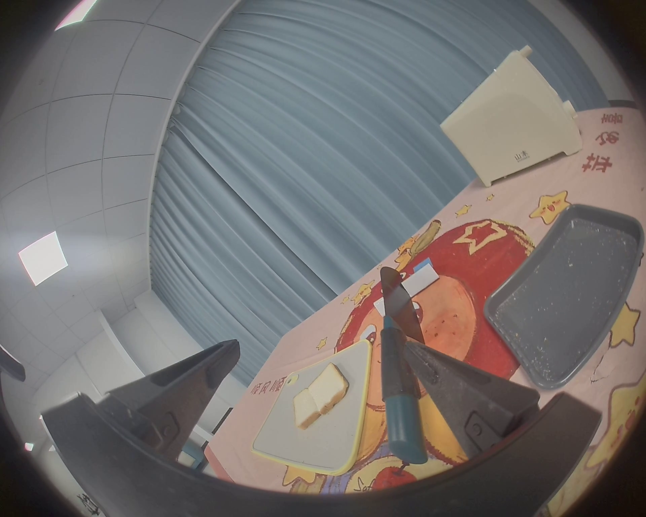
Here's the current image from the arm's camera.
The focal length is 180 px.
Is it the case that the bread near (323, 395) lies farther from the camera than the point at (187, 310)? no
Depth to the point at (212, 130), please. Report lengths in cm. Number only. 100.0
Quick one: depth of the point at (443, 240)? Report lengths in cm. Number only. 30.1
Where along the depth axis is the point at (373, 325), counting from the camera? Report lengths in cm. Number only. 29.1
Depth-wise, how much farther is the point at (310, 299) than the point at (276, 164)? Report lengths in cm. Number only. 27.6
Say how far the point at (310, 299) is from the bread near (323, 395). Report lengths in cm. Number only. 104.1
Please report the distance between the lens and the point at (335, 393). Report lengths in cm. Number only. 20.0
